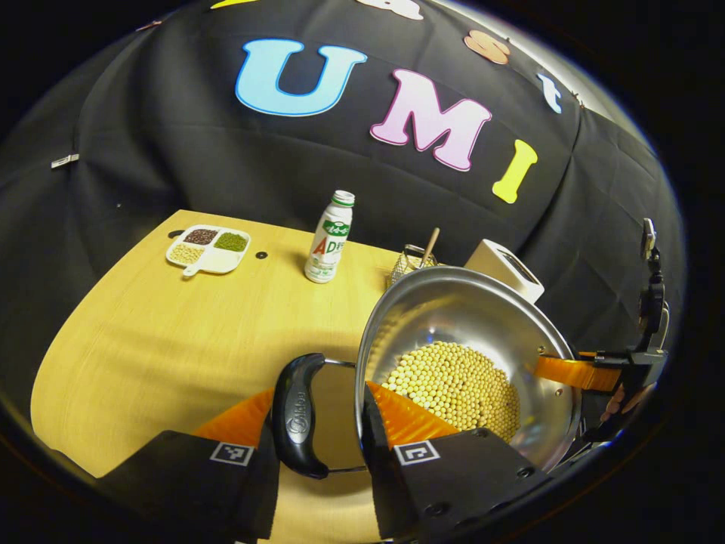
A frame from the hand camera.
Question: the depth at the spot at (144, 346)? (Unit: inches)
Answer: Around 8.6 in.

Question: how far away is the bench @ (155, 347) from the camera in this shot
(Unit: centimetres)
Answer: That's 22.8 cm.

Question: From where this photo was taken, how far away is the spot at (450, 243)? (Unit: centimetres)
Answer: Roughly 88.8 cm.

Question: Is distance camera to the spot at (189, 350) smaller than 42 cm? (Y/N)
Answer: Y

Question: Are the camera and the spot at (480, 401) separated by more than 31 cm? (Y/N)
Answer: N

